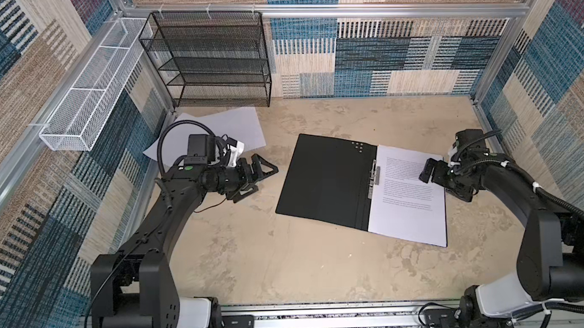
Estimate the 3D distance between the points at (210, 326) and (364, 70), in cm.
91.0
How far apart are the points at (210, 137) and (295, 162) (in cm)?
39.1
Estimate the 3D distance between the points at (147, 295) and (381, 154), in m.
0.802
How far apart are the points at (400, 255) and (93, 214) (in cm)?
81.4
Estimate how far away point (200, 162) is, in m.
0.680
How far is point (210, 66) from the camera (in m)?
1.146
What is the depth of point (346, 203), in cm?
95.6
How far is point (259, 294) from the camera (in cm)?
80.7
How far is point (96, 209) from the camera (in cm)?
84.2
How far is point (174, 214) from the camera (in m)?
0.519
